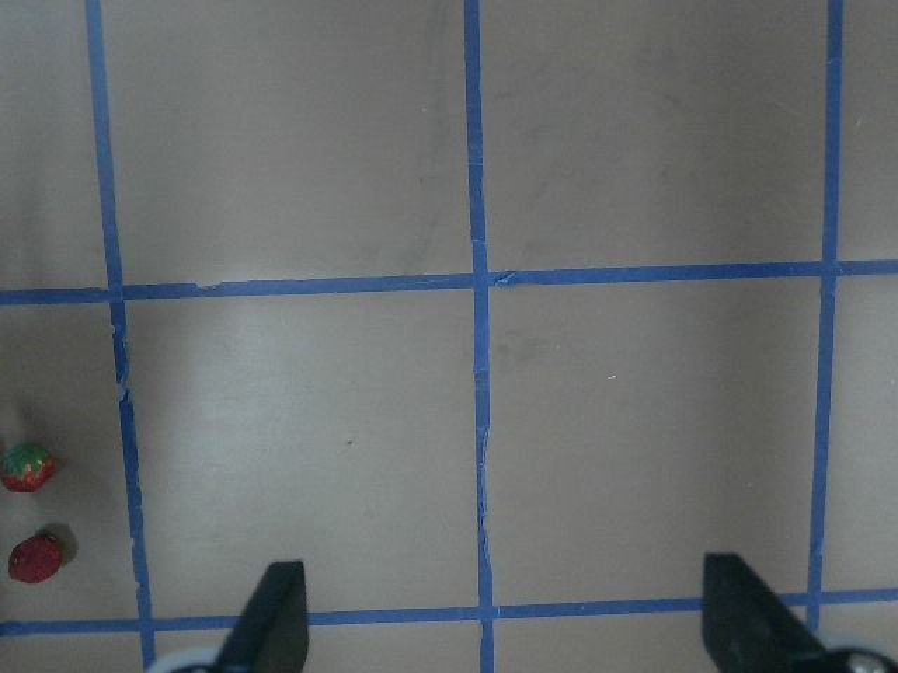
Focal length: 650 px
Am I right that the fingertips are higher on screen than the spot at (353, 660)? Yes.
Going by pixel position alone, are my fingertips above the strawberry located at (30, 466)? No.
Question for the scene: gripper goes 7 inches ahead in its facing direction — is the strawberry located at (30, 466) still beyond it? Yes.
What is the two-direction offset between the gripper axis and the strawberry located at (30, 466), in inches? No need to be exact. Move 12 inches to the left and 2 inches down.
